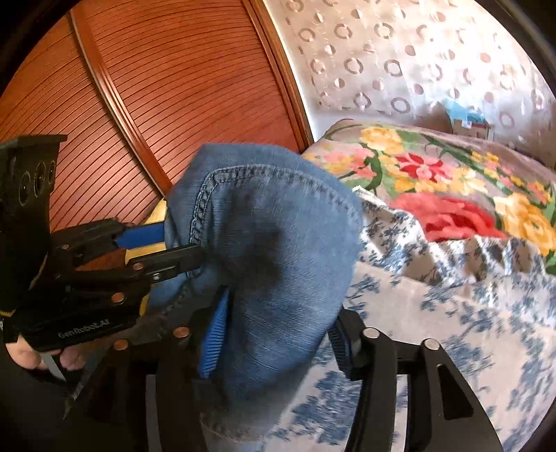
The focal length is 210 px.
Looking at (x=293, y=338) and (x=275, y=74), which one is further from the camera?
(x=275, y=74)

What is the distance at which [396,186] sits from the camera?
0.546 metres

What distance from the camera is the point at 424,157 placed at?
1.983ft

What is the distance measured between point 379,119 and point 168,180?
1593mm

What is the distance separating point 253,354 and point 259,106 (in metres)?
0.859

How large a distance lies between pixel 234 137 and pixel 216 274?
27.30 inches

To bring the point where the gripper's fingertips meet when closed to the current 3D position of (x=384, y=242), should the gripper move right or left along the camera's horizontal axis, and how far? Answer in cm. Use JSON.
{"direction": "right", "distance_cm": 21.9}

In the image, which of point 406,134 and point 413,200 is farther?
point 406,134

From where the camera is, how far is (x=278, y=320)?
0.092m

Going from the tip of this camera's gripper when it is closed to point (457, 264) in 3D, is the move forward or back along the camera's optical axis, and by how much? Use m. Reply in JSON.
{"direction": "forward", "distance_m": 0.200}

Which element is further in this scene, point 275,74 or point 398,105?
point 398,105

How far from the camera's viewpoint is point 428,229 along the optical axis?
416mm

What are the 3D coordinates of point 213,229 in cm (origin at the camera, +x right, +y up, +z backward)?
(-3.5, 0.4, -11.5)

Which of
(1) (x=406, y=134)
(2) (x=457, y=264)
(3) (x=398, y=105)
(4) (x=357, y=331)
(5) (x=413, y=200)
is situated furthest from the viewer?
(3) (x=398, y=105)

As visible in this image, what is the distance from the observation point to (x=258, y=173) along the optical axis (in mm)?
101

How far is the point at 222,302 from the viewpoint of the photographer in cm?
9.8

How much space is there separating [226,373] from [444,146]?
3.152ft

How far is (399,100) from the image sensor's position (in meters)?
1.149

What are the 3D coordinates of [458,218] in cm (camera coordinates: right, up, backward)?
(46.2, 4.8, -40.1)

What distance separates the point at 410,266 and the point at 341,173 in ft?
1.221

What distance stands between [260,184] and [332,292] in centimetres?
6.1

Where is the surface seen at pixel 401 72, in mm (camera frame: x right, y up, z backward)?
(870, 1154, -970)

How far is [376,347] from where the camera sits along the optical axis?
2.68 inches

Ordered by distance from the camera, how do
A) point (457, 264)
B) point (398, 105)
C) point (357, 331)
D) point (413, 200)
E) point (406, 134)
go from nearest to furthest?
1. point (357, 331)
2. point (457, 264)
3. point (413, 200)
4. point (406, 134)
5. point (398, 105)

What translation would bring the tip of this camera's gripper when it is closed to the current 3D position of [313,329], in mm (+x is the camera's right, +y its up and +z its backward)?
(16, -6, 37)

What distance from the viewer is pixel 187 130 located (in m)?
0.552

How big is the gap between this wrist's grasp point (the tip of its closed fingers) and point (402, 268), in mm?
348
